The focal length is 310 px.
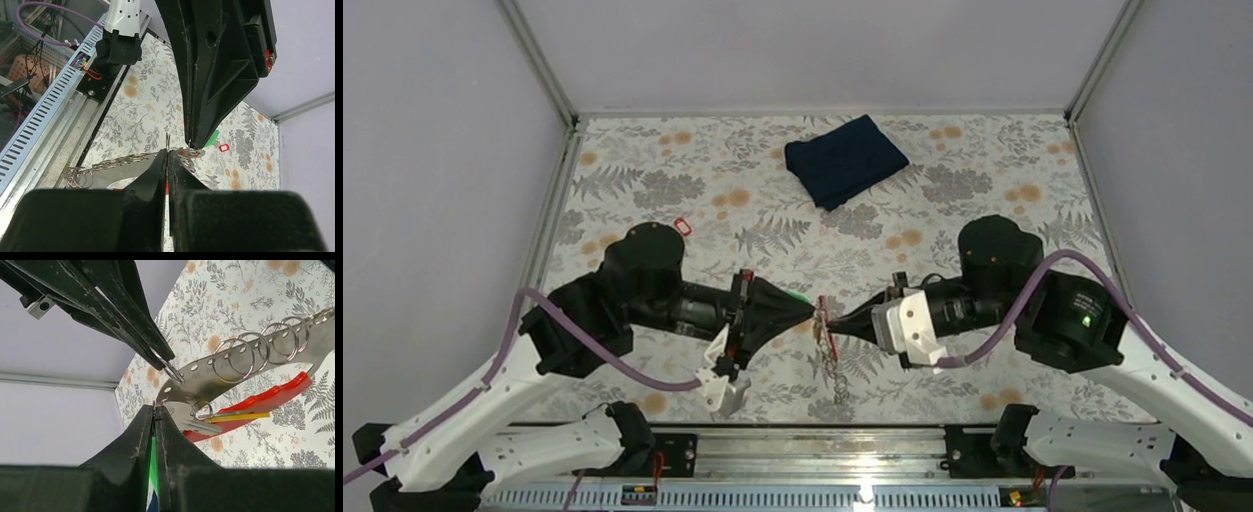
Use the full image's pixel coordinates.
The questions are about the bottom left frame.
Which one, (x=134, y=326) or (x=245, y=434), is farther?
(x=245, y=434)

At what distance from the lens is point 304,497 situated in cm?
3.4

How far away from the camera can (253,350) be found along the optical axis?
167 mm

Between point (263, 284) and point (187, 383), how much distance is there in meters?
0.449

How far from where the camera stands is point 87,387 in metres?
1.053

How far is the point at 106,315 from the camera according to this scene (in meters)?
0.135

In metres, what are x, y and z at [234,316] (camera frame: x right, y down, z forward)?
(0.131, -0.138, 0.603)

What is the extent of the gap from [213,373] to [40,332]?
2.598 feet

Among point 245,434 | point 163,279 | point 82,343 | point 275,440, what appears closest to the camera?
point 275,440

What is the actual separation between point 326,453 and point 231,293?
34.6 centimetres

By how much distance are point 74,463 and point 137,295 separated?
0.773m

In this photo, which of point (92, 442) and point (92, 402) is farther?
point (92, 402)

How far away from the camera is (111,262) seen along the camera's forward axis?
5.99 inches

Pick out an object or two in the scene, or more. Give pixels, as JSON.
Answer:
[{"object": "keyring", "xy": [266, 347]}, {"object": "yellow key", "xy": [237, 416]}]

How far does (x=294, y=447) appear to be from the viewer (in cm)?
47.5

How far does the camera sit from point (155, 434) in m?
0.115

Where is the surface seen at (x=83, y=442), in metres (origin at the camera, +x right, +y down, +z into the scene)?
(-0.250, 0.170, 0.911)

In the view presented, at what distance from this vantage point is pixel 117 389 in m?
1.054
